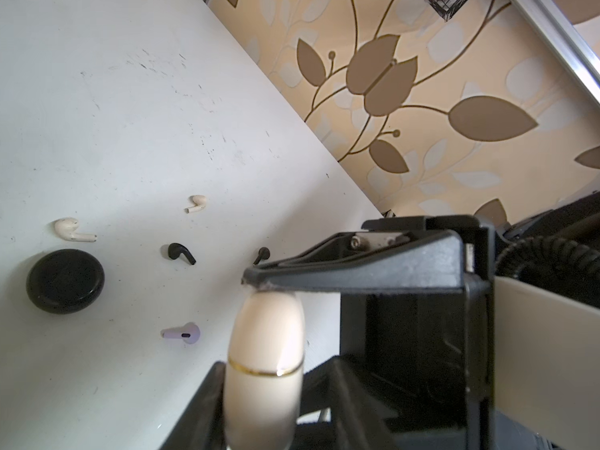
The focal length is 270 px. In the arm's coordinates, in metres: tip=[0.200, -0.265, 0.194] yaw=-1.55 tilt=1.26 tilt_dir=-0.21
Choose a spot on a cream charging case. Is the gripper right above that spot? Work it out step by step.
Cream charging case: pixel (262, 380)
Where the gripper would land: (143, 435)
Gap right in the picture ~ -0.019 m (as if seen from straight overhead; perspective puts the point's pixel right of the landing spot)
Gap up in the picture ~ -0.007 m (as if seen from straight overhead; perspective puts the point's pixel above the landing spot)
Picture right, in the arm's axes = (cos(yaw), sin(yaw)) = (cos(-1.55), sin(-1.55)) = (0.021, -1.000)
Picture up, in the arm's axes = (-sin(yaw), cos(yaw)) = (1.000, 0.021)
Move = gap right * picture right + gap up * picture up = -0.019 * (0.021, -1.000) + (-0.007) * (1.000, 0.021) = (-0.007, 0.019) m
New position = tip + move = (0.200, -0.265) + (-0.007, 0.019) = (0.193, -0.246) m
Length of the move = sqrt((-0.007)**2 + 0.019**2) = 0.02025 m
Lined up (within 0.02 m)? 0.02025 >= 0.02, so no
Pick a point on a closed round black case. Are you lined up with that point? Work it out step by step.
Closed round black case: pixel (65, 280)
Where the gripper would land: (143, 435)
Gap right in the picture ~ -0.091 m
Gap up in the picture ~ 0.086 m
Picture right, in the arm's axes = (cos(yaw), sin(yaw)) = (cos(-1.55), sin(-1.55)) = (0.021, -1.000)
Picture up, in the arm's axes = (-sin(yaw), cos(yaw)) = (1.000, 0.021)
Move = gap right * picture right + gap up * picture up = -0.091 * (0.021, -1.000) + 0.086 * (1.000, 0.021) = (0.084, 0.093) m
New position = tip + move = (0.200, -0.265) + (0.084, 0.093) = (0.284, -0.172) m
Length of the move = sqrt(0.084**2 + 0.093**2) = 0.125 m
Lined up (within 0.02 m)? 0.125 >= 0.02, so no
